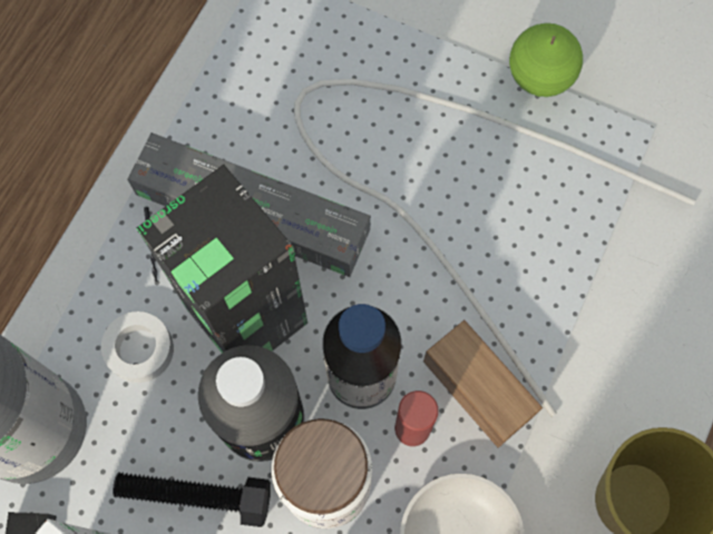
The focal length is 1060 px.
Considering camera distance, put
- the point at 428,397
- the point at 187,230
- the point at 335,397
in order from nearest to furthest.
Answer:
the point at 187,230 < the point at 428,397 < the point at 335,397

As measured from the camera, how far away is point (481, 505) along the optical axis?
807 millimetres

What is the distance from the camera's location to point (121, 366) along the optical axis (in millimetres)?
827

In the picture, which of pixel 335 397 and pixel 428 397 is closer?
pixel 428 397

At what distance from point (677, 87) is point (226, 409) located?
497 mm

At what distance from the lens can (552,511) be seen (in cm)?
81.4

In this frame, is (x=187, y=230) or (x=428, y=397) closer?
(x=187, y=230)

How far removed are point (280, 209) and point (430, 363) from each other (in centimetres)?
17.1

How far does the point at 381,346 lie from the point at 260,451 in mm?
131

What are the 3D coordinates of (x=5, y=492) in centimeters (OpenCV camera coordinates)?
(-26.9, 17.3, 81.8)

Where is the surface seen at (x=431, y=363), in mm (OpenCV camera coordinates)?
(58, 75, 819)

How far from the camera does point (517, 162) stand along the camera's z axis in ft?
2.94

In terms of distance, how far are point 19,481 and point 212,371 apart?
193mm

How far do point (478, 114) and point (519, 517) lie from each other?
34.1 cm

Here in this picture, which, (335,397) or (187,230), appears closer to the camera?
(187,230)

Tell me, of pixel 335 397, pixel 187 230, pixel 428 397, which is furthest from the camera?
pixel 335 397

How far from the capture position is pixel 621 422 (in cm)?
83.4

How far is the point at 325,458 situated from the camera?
69.4 cm

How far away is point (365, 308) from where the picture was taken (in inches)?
27.21

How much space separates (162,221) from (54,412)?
0.17m

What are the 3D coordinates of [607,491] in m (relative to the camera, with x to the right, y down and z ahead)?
(0.174, 0.155, 0.725)

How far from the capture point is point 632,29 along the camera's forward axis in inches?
36.91

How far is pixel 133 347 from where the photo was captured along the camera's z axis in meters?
0.85
